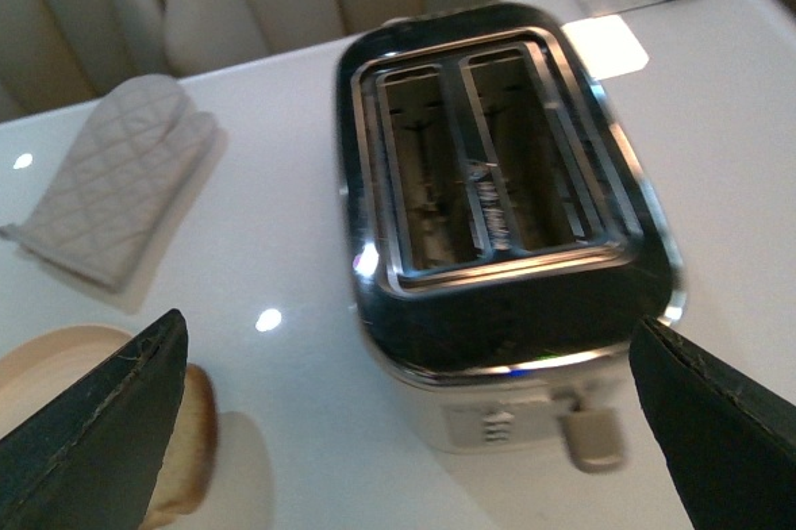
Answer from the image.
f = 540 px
Measured from the fingertips in the gripper frame, the bread lies 12.3 cm to the left, 24.8 cm down and 14.4 cm forward.
From the hand's current position, the toaster is to the right.
The forward offset of the toaster from the gripper's fingertips along the gripper's axis is 13.3 cm.
